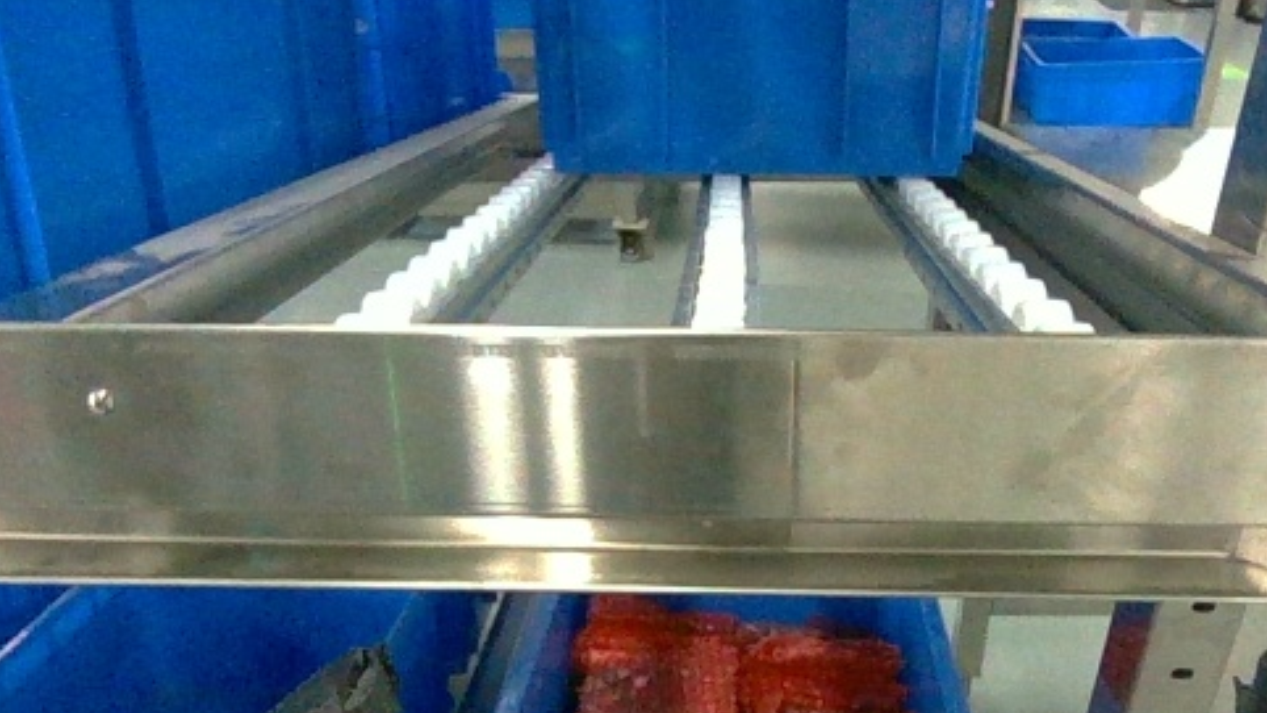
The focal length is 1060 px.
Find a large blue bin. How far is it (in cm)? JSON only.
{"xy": [766, 53], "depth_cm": 76.3}
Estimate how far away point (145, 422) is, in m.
0.35
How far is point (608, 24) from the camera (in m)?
0.76
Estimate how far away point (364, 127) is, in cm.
79.8
